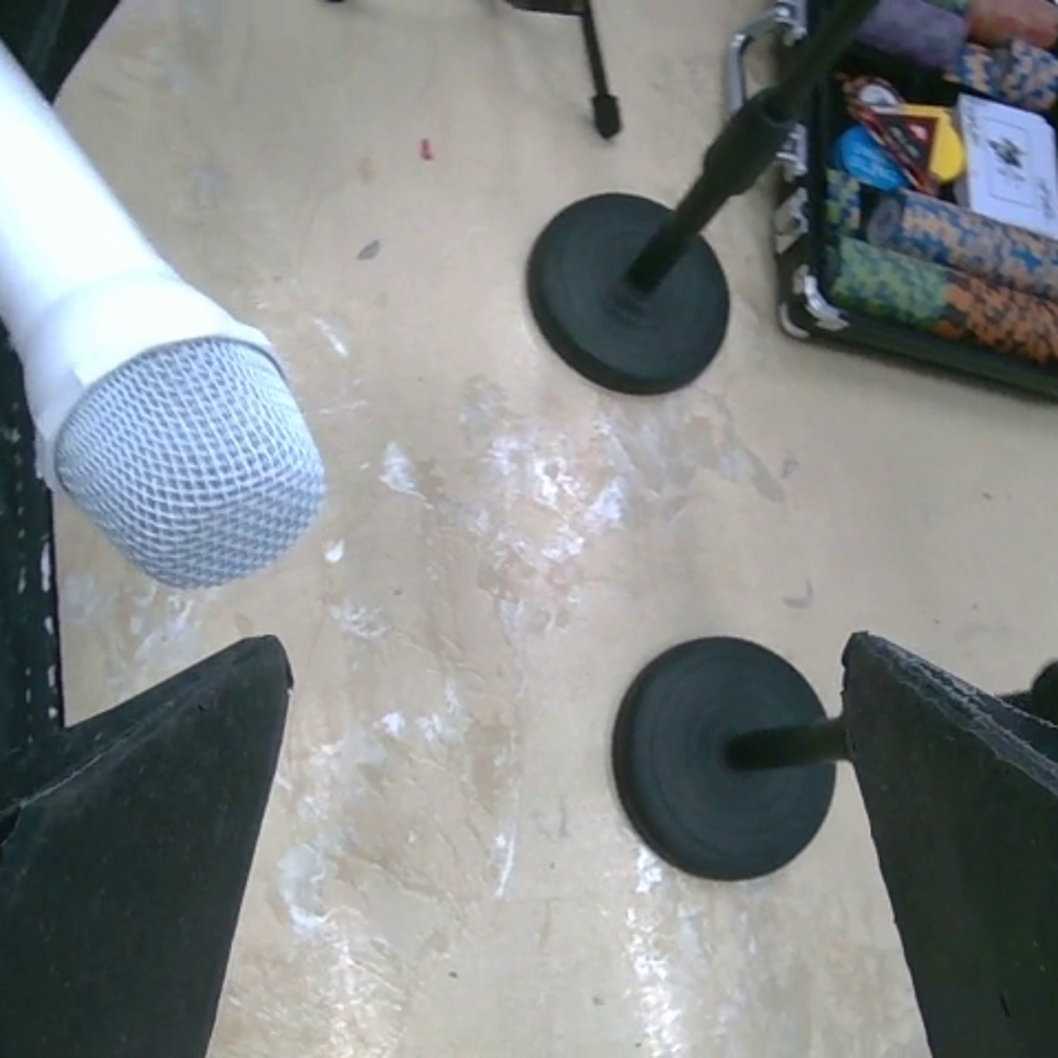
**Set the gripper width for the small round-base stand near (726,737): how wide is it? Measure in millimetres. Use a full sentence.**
For the small round-base stand near (726,737), the width is 108 mm.

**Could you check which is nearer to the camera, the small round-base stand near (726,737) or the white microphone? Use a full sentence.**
The nearer to the camera, of the small round-base stand near (726,737) and the white microphone, is the white microphone.

